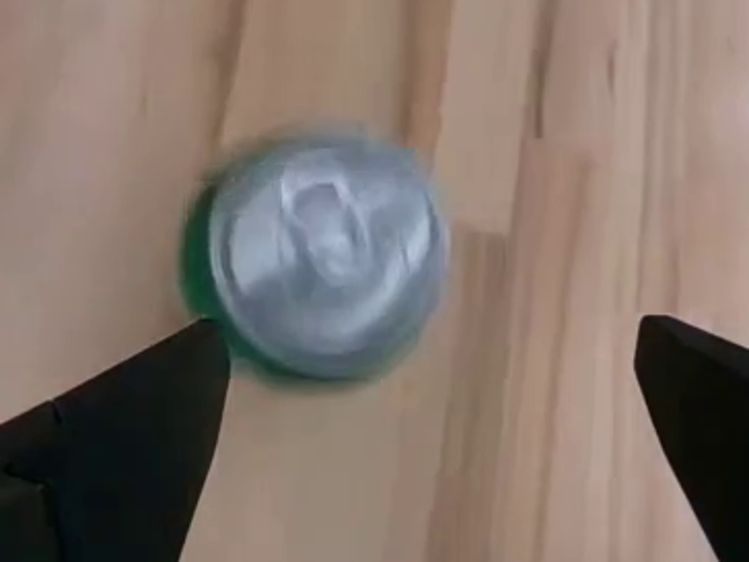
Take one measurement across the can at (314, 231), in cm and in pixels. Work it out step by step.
Physical span ≈ 5.5 cm
Endpoints: (314, 134), (314, 377)
Span in pixels = 377 − 134 = 243 px
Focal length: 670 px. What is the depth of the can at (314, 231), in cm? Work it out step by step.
Depth = focal length × physical span / span in pixels = 670 × 5.5 / 243 = 15.2 cm
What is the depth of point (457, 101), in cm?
30.9
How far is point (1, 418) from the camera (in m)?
0.227
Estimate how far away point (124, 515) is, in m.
0.073
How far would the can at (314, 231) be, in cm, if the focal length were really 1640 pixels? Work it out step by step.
Depth = focal length × physical span / span in pixels = 1640 × 5.5 / 243 = 37.1 cm
